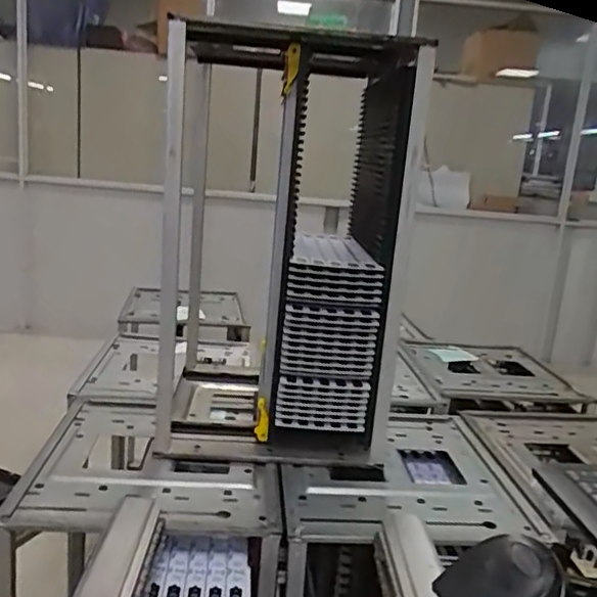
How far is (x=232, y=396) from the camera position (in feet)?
3.461

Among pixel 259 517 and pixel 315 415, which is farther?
pixel 315 415

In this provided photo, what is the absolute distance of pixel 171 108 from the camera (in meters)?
0.719

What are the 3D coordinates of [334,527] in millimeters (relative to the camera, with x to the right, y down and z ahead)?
(42, 269, 716)

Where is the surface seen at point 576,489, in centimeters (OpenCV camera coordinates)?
(19.3, 13.3, 42.6)

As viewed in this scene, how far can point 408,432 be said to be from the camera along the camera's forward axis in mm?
1002

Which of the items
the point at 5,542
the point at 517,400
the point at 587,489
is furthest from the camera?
the point at 517,400

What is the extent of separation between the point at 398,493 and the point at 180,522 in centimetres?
28.2

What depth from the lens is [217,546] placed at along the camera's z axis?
73.5 cm

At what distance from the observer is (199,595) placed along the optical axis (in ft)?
2.179

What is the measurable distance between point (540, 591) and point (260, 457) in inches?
19.87

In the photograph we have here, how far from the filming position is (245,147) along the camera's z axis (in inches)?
113.47

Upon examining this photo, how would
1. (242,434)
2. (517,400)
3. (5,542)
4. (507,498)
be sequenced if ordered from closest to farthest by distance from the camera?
(5,542)
(507,498)
(242,434)
(517,400)

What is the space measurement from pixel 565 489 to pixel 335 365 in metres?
0.404

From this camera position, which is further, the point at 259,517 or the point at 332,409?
the point at 332,409

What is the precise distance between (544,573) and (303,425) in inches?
18.07

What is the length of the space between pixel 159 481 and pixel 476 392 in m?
0.695

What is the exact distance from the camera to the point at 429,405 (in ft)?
3.707

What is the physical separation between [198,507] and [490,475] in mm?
410

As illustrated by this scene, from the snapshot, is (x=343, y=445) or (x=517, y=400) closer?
(x=343, y=445)

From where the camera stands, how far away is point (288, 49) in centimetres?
73.3

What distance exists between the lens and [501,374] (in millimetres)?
1305

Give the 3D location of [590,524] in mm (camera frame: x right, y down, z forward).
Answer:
(181, 140, 379)
